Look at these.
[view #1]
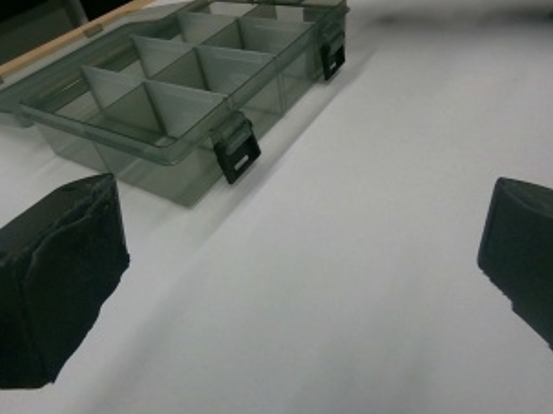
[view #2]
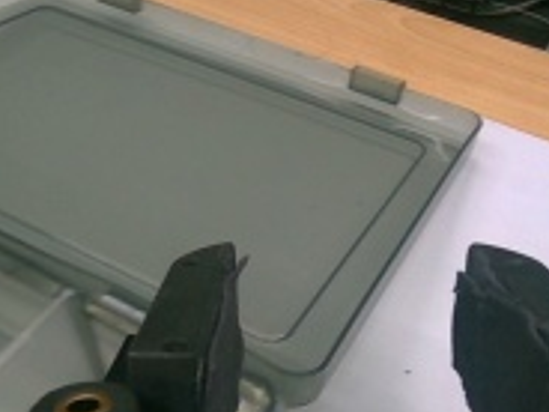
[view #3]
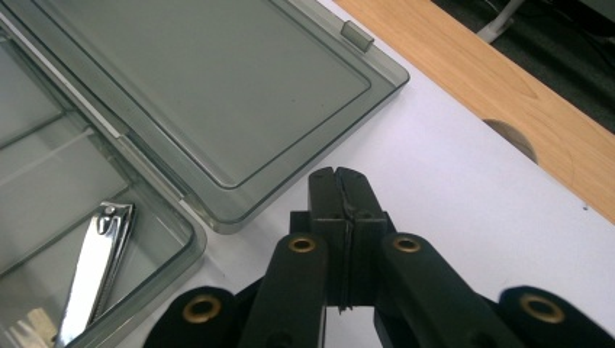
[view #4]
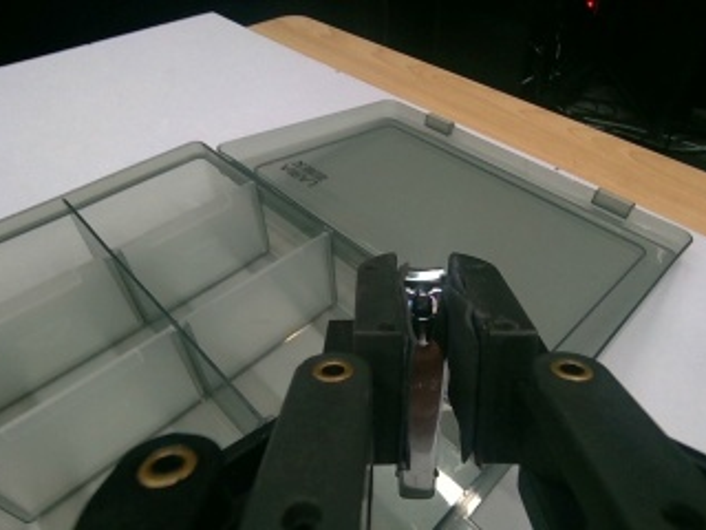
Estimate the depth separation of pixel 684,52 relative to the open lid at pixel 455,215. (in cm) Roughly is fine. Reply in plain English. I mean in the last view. Pixel 684,52 is more remote from the camera than the open lid at pixel 455,215 by 97 cm.
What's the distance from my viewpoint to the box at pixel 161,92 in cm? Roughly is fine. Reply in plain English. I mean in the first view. The z-distance from the camera to the box at pixel 161,92 is 23 cm.
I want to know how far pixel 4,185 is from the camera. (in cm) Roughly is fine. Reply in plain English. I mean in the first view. Seen from the camera, pixel 4,185 lies at a depth of 25 cm.
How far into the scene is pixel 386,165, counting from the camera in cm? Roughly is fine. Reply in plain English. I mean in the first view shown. Pixel 386,165 lies at roughly 22 cm from the camera.
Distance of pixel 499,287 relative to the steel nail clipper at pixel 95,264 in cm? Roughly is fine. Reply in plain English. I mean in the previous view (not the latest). A string stretched from the steel nail clipper at pixel 95,264 to pixel 499,287 would measure 17 cm.
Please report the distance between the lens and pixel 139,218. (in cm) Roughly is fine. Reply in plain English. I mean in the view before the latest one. Judging by eye, pixel 139,218 is 13 cm from the camera.
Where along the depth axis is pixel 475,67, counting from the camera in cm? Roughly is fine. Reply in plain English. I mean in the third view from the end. Judging by eye, pixel 475,67 is 31 cm from the camera.
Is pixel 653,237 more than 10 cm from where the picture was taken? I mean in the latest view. Yep
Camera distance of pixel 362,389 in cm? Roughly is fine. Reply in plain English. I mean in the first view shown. Looking through the camera, pixel 362,389 is about 14 cm away.
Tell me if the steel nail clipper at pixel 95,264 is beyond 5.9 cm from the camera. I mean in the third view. Yep
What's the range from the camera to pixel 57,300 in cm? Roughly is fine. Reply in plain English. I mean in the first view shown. Judging by eye, pixel 57,300 is 7 cm from the camera.
